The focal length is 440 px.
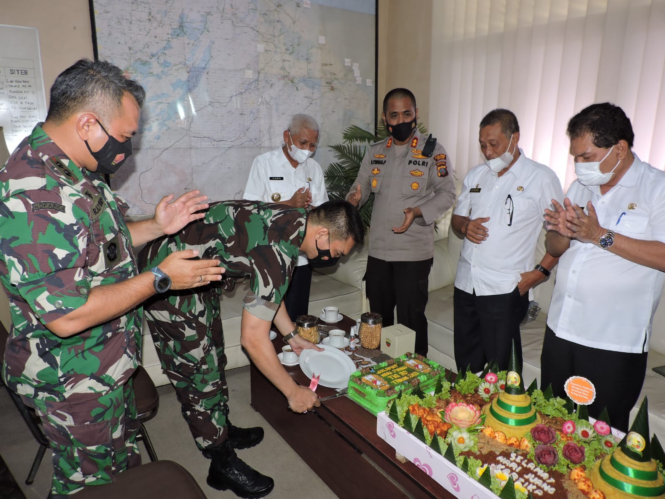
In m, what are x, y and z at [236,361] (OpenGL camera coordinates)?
(-0.62, -0.73, -2.86)

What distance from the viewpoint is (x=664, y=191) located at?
4.89 feet

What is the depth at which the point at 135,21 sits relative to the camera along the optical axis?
3064mm

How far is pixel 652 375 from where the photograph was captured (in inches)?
85.4

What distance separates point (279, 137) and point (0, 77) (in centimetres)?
190

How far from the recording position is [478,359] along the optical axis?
7.52 ft

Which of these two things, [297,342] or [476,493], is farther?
[297,342]

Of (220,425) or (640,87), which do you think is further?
(640,87)

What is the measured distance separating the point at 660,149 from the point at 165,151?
10.6 feet

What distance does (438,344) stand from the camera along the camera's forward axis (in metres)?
2.81

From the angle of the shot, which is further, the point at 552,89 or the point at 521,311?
the point at 552,89

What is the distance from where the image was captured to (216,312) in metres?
1.98

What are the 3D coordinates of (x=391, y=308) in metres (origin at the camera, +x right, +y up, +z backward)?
(0.37, -0.37, -2.79)

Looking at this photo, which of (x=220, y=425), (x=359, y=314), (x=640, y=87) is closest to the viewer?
(x=220, y=425)

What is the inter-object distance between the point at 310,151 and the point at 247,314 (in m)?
1.56

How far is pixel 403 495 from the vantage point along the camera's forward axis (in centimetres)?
144

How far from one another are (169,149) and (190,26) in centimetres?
91

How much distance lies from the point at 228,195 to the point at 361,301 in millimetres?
1383

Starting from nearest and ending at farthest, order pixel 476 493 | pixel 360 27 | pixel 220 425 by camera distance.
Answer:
pixel 476 493 → pixel 220 425 → pixel 360 27

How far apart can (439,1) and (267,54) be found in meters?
1.50

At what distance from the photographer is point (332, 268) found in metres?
3.53

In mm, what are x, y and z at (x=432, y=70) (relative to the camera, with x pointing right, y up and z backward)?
(869, 1552, -3844)

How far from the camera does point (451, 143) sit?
376 centimetres
